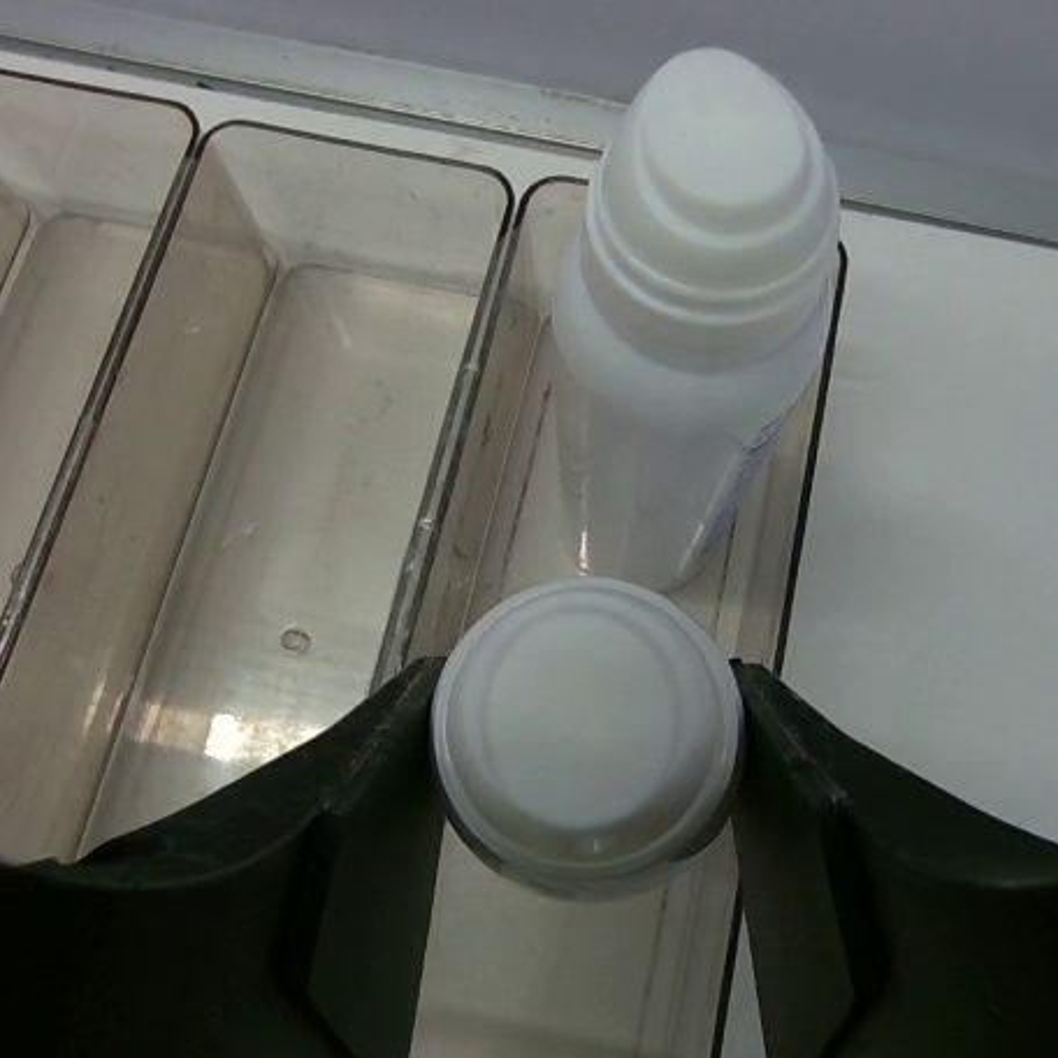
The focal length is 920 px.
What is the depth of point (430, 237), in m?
0.25
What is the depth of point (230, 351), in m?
0.26
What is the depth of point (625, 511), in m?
0.18
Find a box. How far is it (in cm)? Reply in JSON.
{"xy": [205, 149], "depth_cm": 21.9}
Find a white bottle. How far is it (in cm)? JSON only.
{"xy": [585, 732], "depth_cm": 11.1}
